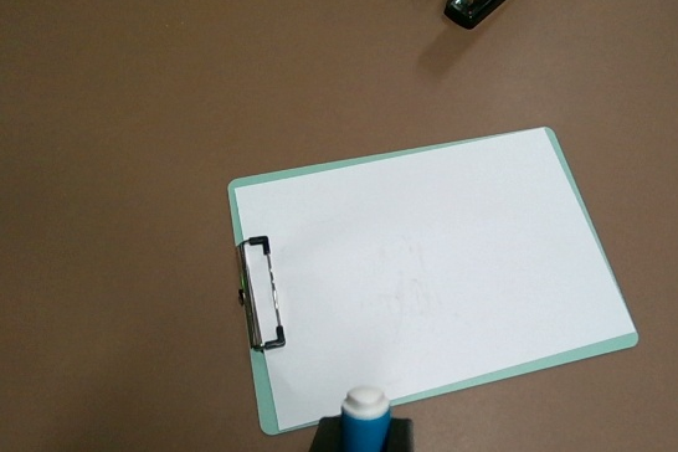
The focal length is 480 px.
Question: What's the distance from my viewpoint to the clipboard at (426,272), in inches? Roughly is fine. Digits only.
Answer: 16

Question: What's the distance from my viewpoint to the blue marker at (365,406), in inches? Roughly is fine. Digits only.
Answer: 6

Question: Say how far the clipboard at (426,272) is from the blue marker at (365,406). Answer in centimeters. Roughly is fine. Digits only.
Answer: 26

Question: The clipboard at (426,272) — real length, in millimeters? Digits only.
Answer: 310

